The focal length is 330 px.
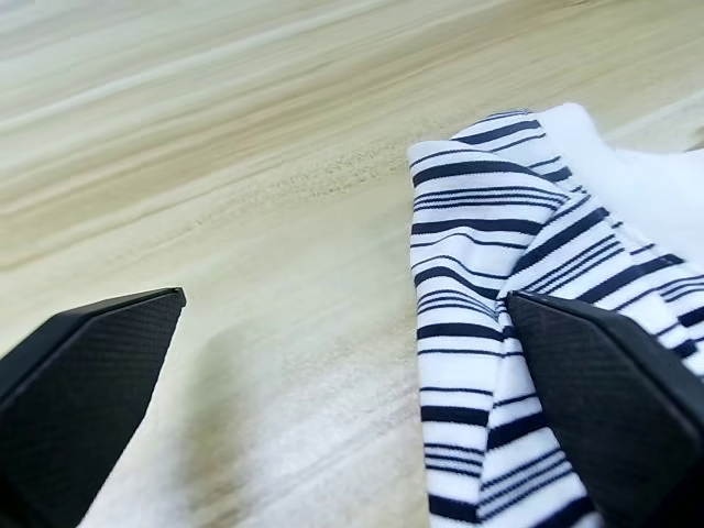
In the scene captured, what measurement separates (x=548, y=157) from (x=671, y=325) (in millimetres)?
62

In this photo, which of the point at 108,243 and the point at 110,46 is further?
the point at 110,46

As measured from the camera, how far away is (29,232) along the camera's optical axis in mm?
138

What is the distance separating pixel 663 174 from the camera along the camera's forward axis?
0.366 feet

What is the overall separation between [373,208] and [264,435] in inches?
3.27

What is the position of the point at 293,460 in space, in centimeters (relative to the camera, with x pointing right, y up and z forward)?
(-1.5, -4.2, 7.9)

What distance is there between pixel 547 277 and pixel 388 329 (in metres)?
0.044

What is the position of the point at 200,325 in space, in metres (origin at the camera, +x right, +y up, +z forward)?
(-0.048, -0.013, 0.103)

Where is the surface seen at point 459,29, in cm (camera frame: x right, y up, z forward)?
(6.3, 15.4, 20.2)

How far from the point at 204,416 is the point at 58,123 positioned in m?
0.210

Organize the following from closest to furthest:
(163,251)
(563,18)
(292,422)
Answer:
(292,422) < (163,251) < (563,18)

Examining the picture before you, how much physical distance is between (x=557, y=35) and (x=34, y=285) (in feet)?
0.905

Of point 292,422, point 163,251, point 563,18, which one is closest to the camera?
point 292,422

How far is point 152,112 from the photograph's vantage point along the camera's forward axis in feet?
0.603

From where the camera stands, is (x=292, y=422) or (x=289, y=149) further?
(x=289, y=149)

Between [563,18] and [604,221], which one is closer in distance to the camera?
[604,221]

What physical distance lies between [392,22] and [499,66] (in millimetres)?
90

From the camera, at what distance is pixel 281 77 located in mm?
191

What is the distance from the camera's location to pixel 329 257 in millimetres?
112

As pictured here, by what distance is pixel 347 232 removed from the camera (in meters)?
0.118

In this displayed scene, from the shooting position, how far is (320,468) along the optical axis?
7.7cm

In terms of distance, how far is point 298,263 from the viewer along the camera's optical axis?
113 millimetres

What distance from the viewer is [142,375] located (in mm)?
70
